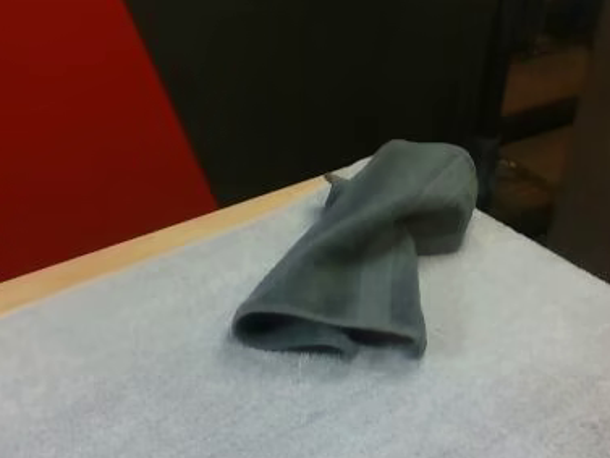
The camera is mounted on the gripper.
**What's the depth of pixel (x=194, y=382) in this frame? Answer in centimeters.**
50.4

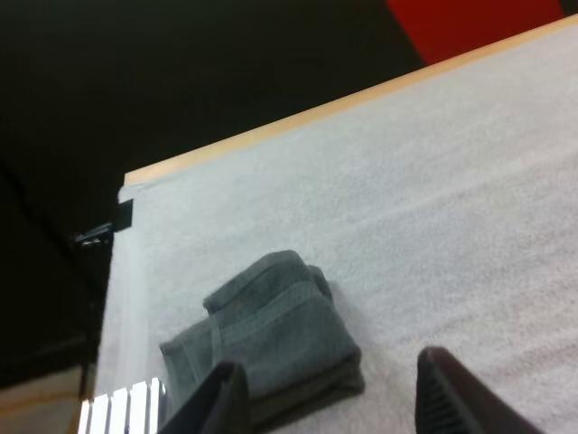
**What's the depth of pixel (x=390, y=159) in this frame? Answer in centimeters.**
60.9

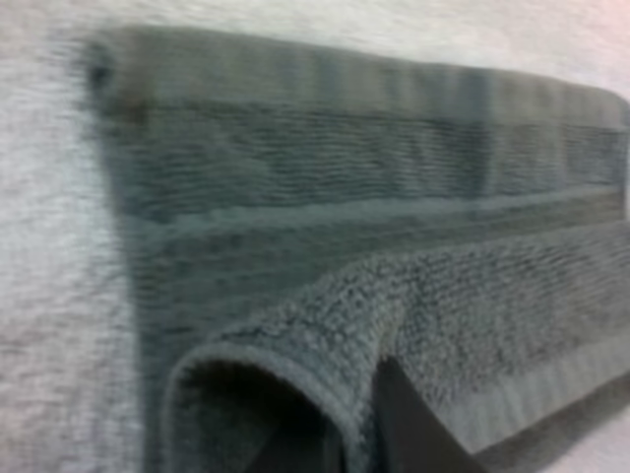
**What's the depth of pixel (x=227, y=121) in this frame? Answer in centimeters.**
10.0

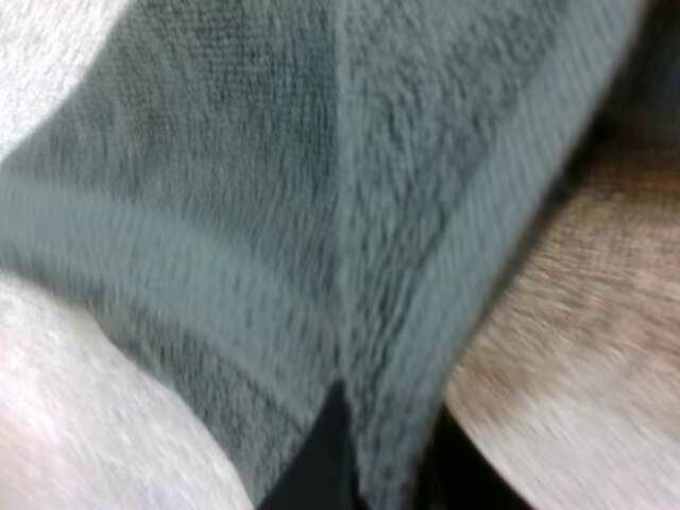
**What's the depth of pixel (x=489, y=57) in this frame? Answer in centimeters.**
12.4

